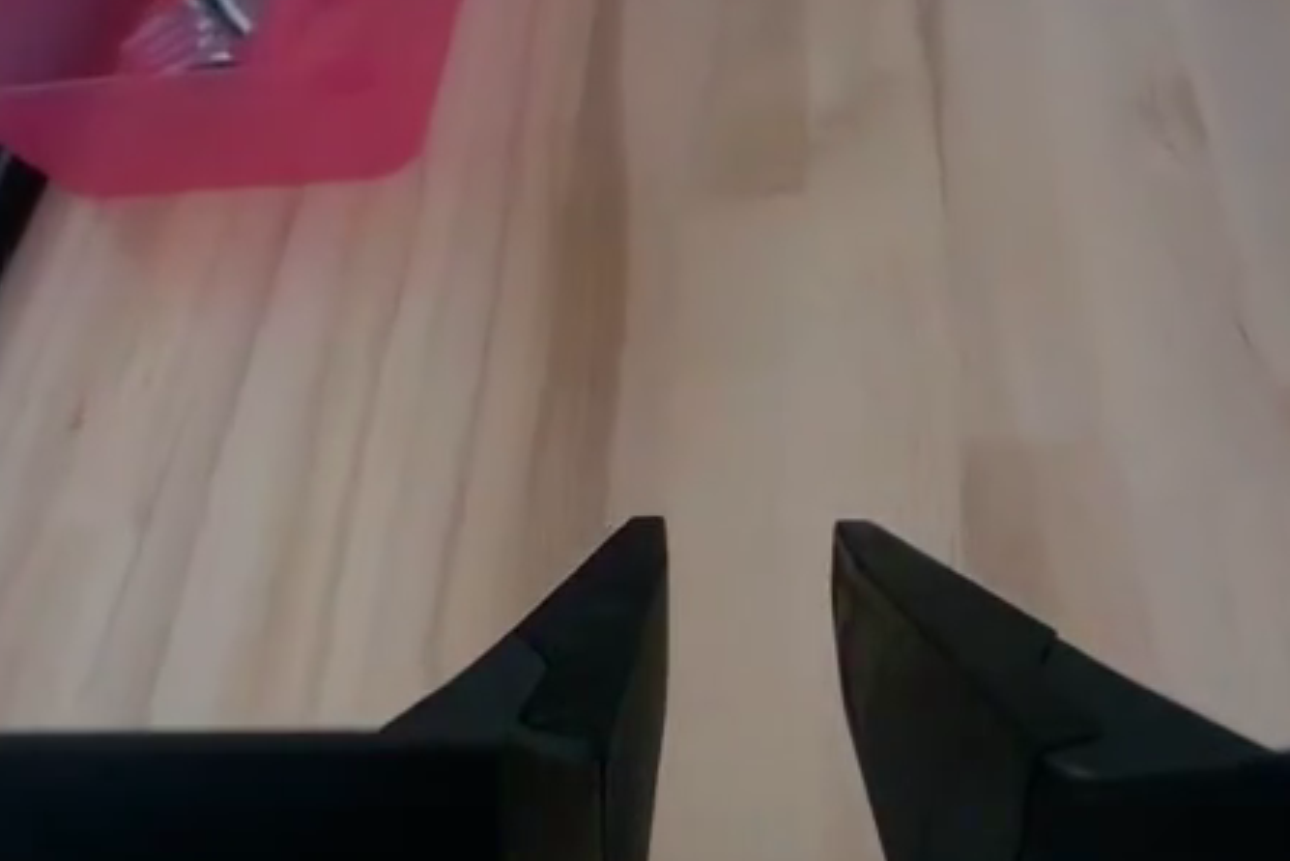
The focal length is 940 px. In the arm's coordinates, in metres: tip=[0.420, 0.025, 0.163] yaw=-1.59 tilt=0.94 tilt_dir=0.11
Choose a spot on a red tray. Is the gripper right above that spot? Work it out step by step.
Red tray: at (311, 114)
Where the gripper would land: (842, 821)
Offset right in the picture: about -0.172 m
Offset up in the picture: about 0.242 m
Picture right, in the arm's axes = (cos(yaw), sin(yaw)) = (cos(-1.59), sin(-1.59)) = (-0.019, -1.000)
Picture up, in the arm's axes = (-sin(yaw), cos(yaw)) = (1.000, -0.019)
Move = offset right * picture right + offset up * picture up = -0.172 * (-0.019, -1.000) + 0.242 * (1.000, -0.019) = (0.245, 0.167) m
Target = tip + move = (0.420, 0.025) + (0.245, 0.167) = (0.665, 0.192) m
Length of the move = sqrt(0.245^2 + 0.167^2) = 0.297 m
Lined up (within 0.02 m)? 0.297 >= 0.02, so no
